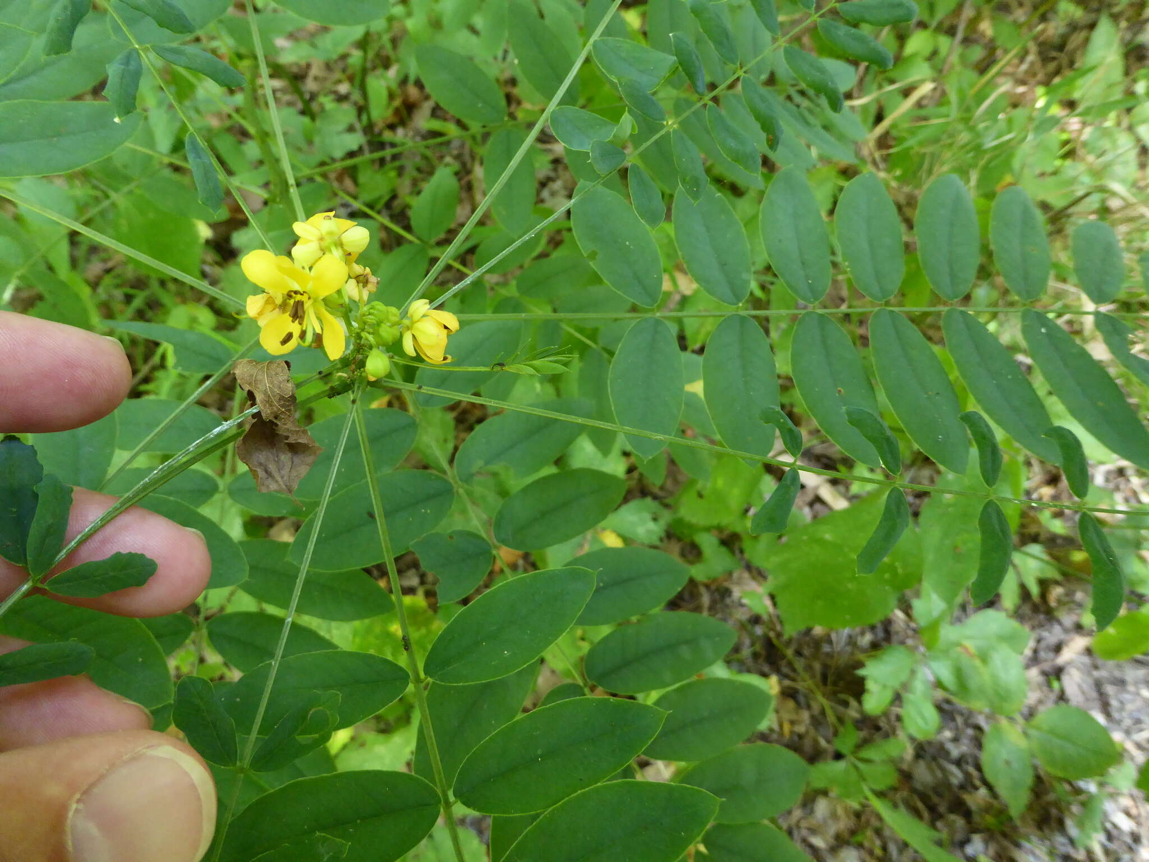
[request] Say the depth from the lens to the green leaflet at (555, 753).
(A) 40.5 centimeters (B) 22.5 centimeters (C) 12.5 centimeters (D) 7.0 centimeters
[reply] C
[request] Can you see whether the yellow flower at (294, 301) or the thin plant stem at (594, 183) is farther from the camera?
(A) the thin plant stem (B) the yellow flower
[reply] A
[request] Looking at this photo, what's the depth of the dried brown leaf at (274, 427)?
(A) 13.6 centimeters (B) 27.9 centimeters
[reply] A
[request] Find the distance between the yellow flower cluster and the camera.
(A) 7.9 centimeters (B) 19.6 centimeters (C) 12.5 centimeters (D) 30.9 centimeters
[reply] C
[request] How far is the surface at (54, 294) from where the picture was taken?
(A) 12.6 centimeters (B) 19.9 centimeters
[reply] B
